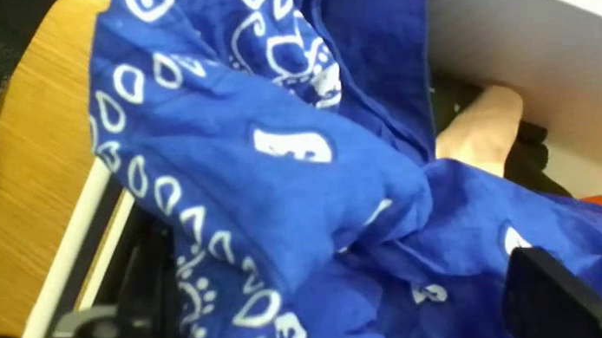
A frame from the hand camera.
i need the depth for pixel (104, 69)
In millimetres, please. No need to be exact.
The photo places pixel (104, 69) at a depth of 142 mm.
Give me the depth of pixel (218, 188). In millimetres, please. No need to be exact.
From the lens, pixel (218, 188) is about 133 mm away.
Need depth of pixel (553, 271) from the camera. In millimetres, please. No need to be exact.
The distance from the camera to pixel (553, 271) is 149 mm.
